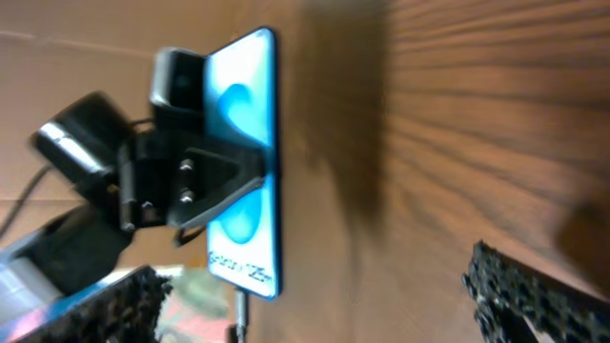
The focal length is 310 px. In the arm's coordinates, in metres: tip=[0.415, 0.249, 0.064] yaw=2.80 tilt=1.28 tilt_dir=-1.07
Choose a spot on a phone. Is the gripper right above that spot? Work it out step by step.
Phone: at (235, 223)
Where the gripper would land: (475, 277)
Offset right in the image: about -0.114 m
Offset up in the image: about 0.027 m
Image right, in the arm's axes = (cos(yaw), sin(yaw)) = (cos(2.80), sin(2.80)) = (-0.942, 0.335)
Image up, in the arm's axes = (-sin(yaw), cos(yaw)) = (-0.335, -0.942)
Move = offset right * image right + offset up * image up = -0.114 * (-0.942, 0.335) + 0.027 * (-0.335, -0.942) = (0.098, -0.064) m
Target = tip + move = (0.415, 0.249) + (0.098, -0.064) = (0.513, 0.185) m
Distance to move = sqrt(0.098^2 + (-0.064)^2) = 0.117 m
Lined up (within 0.02 m)? 0.117 >= 0.02, so no
